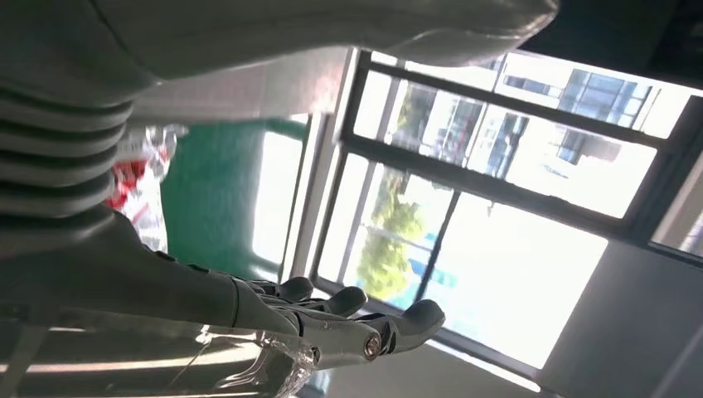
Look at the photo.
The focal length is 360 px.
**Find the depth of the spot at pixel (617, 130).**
~170 cm

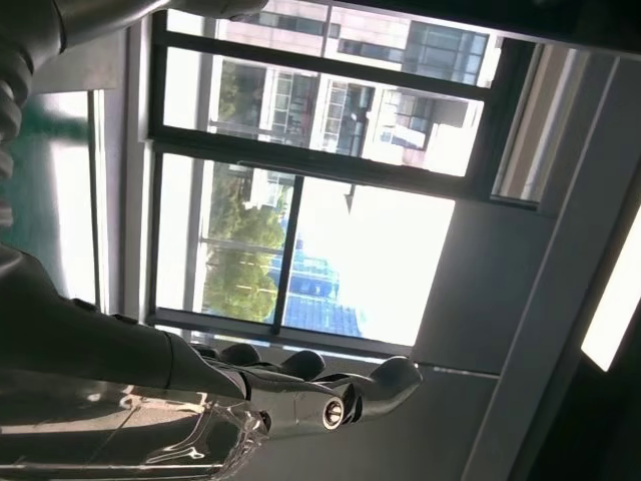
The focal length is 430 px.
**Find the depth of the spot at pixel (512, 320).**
~225 cm

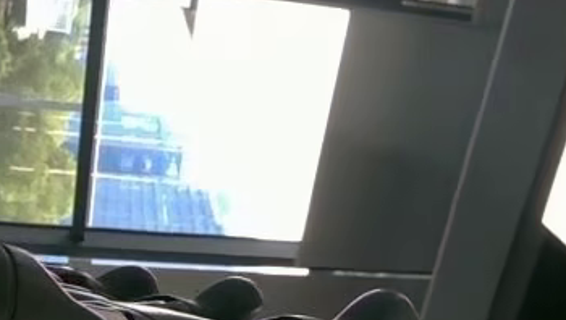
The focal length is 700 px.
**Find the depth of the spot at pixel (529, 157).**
~219 cm

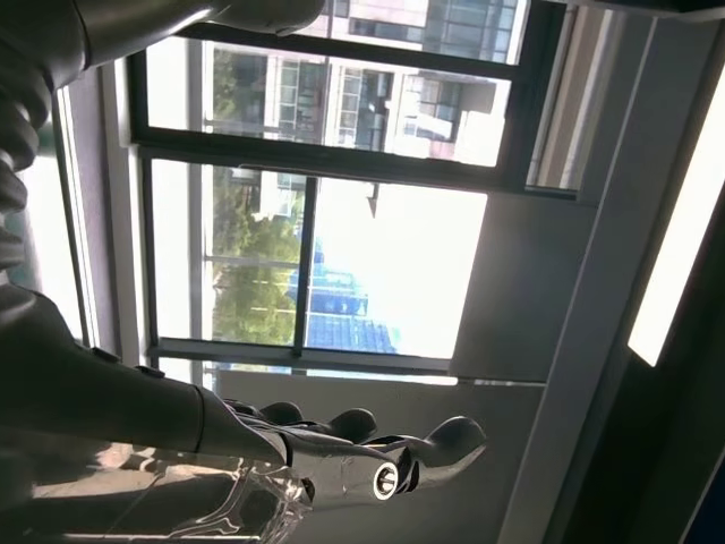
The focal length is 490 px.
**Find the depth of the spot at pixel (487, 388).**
~235 cm

